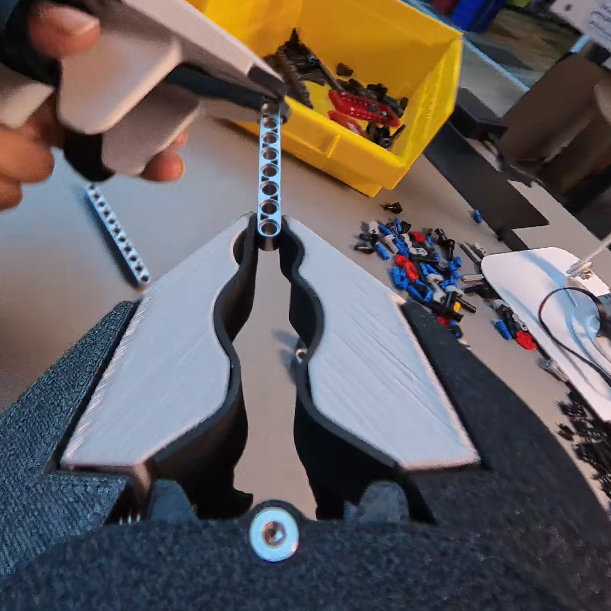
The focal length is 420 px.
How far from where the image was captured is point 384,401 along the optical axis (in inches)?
3.03

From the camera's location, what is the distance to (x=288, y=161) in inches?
14.92

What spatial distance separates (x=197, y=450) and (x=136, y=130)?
14.9 cm

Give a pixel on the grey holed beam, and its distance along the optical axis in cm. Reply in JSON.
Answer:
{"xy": [269, 169], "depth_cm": 13.9}

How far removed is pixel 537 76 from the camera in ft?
13.818

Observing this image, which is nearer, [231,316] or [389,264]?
[231,316]

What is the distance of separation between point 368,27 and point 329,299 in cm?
55.8

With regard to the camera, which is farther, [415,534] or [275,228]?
[275,228]

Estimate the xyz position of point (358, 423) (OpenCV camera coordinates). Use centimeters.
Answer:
(0.8, 1.9, 7.3)

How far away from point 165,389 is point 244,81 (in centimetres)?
12.1

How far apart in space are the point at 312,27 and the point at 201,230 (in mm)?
414

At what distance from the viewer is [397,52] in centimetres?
52.9

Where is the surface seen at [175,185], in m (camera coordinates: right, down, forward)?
(-0.099, -0.092, 0.303)

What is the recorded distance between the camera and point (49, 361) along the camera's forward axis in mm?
197

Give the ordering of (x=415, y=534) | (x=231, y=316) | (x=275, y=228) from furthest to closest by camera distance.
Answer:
(x=275, y=228)
(x=231, y=316)
(x=415, y=534)

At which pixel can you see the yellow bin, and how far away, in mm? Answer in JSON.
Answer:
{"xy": [359, 36], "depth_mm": 527}

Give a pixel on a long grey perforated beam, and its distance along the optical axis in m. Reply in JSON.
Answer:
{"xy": [118, 235], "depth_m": 0.245}

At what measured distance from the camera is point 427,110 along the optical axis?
1.272ft

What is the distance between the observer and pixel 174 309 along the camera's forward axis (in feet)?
0.304

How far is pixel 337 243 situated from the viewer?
1.103ft
